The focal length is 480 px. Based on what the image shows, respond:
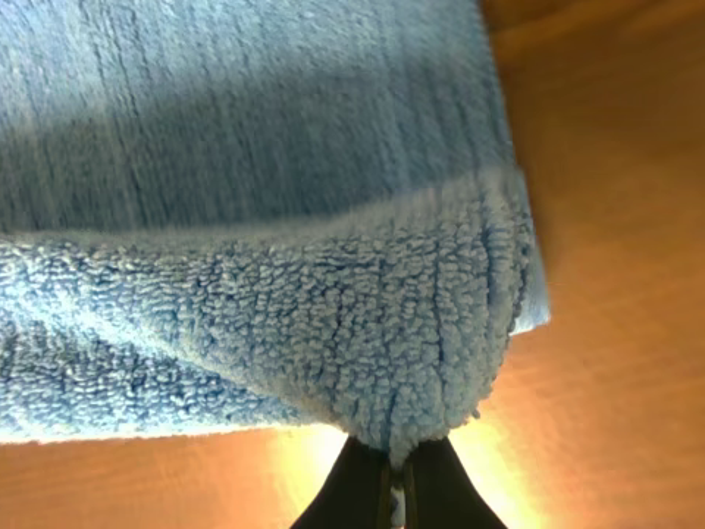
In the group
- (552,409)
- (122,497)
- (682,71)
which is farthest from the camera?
(122,497)

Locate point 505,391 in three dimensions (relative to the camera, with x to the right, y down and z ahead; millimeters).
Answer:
(52, 43, 159)

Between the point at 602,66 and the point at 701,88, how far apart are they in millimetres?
28

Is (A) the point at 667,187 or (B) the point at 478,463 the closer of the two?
(A) the point at 667,187

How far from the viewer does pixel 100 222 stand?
0.605 feet

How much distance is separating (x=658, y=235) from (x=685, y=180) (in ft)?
0.059

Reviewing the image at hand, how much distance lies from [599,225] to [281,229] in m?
0.101

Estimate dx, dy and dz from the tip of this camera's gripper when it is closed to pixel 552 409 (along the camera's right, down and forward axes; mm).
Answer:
(60, 14, 61)

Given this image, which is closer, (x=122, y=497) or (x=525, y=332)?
(x=525, y=332)

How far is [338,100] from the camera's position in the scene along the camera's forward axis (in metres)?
0.154

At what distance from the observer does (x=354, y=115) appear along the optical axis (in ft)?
0.504

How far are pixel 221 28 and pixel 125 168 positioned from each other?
2.38 inches

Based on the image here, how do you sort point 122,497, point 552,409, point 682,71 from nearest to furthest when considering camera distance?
1. point 682,71
2. point 552,409
3. point 122,497

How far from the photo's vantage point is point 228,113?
0.539 feet

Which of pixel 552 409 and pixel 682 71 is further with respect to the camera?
pixel 552 409

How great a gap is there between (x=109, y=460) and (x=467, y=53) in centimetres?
21.0

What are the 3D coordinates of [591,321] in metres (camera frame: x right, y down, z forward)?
(0.077, 0.018, 0.148)

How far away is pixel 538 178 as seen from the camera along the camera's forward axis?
14.5cm

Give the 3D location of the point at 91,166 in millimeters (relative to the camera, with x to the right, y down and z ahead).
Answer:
(-95, -36, 182)

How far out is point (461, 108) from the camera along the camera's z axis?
0.475ft

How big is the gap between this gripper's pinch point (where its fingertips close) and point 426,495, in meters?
0.036

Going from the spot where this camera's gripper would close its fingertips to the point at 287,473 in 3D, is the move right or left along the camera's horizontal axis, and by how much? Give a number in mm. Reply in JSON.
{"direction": "left", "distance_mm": 32}

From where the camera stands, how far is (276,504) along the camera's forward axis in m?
0.189

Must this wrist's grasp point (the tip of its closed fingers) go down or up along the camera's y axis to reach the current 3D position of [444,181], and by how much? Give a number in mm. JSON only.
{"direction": "up", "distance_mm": 60}

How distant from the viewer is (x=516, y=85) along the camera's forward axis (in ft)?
0.465

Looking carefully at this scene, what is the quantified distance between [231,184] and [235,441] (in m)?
0.099

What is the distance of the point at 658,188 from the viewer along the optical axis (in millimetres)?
136
